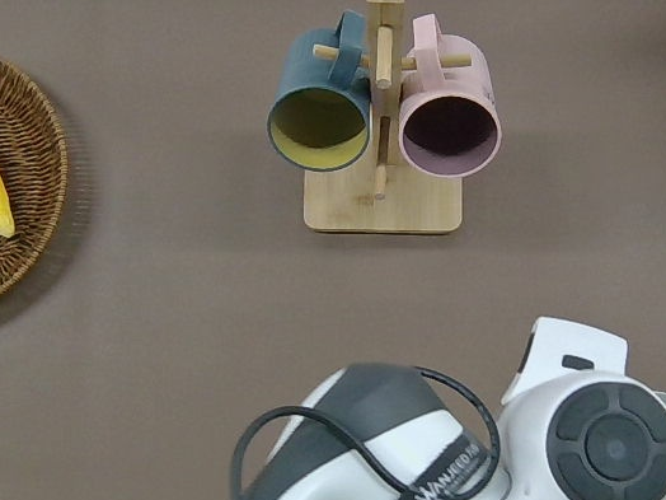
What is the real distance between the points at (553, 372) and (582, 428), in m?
0.151
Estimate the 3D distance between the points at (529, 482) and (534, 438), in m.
0.022
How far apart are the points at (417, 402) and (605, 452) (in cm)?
10.5
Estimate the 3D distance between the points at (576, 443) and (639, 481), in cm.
3.6
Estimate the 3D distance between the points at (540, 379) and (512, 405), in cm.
3.3
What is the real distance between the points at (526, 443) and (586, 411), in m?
0.036
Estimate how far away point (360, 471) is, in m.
0.458
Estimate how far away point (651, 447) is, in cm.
43.6
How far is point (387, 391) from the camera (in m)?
0.472
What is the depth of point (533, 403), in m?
0.471
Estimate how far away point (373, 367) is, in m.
0.491
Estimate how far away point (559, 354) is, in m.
0.589
